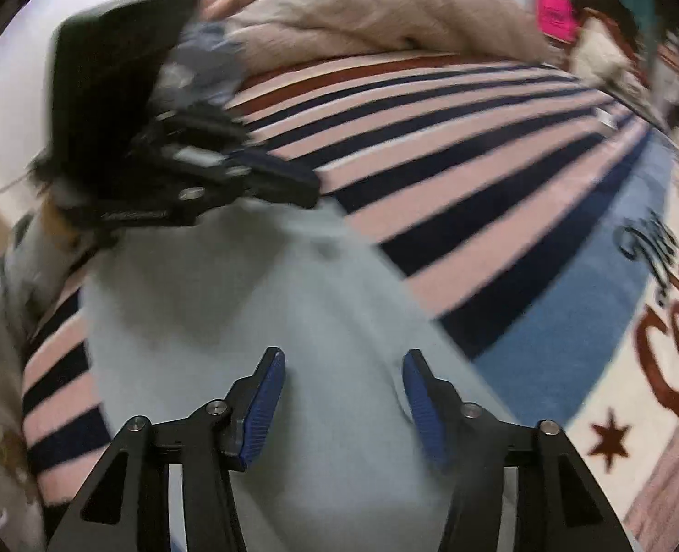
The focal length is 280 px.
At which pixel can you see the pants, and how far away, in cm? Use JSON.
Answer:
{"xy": [254, 292], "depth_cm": 16.3}

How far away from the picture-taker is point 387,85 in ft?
1.167

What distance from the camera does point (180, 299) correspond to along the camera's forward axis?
6.69 inches

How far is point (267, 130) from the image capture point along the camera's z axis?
30.1 centimetres

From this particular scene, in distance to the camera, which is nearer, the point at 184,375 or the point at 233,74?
the point at 184,375

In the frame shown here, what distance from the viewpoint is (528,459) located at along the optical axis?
55 millimetres

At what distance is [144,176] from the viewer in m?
0.101

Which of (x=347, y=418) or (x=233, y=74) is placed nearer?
(x=347, y=418)

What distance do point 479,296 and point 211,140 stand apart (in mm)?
184

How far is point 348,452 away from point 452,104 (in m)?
0.388

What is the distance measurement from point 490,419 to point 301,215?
6.66 inches

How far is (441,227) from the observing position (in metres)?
0.180

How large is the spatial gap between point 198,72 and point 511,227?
1.788 feet

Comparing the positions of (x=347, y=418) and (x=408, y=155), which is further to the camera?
(x=408, y=155)

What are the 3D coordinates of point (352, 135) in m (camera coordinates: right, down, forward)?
(0.013, -0.145, 0.266)

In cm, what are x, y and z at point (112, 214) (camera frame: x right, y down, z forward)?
(-9.6, -2.7, 8.8)

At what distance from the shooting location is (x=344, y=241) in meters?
0.175

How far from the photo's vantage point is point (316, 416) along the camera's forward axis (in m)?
0.120
